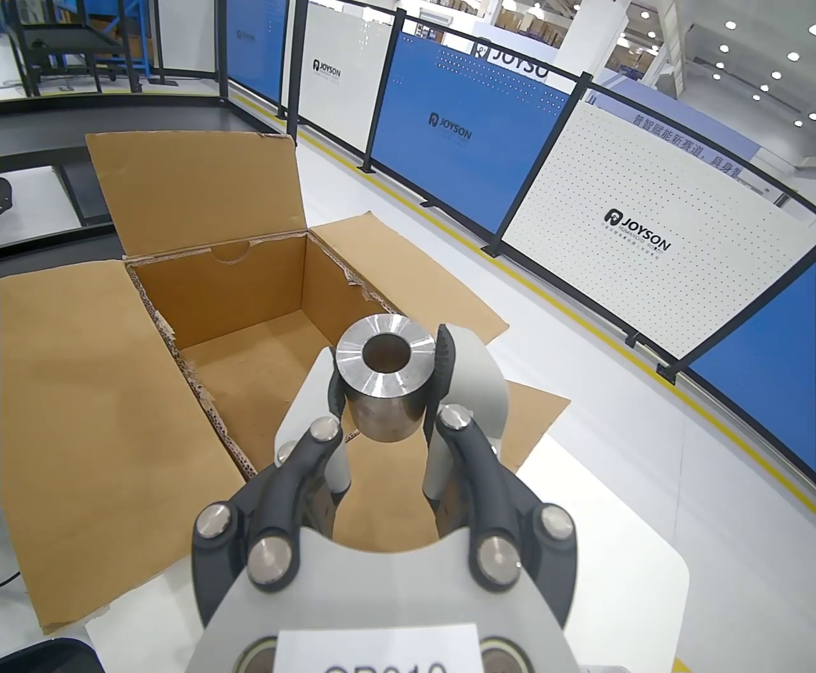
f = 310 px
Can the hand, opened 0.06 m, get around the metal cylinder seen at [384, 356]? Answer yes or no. Yes
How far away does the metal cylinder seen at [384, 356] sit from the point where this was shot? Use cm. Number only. 12.3
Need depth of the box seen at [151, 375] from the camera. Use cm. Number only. 23.7
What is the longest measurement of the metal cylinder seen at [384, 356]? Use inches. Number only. 2.1
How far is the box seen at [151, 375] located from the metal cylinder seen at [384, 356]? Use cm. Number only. 22.2
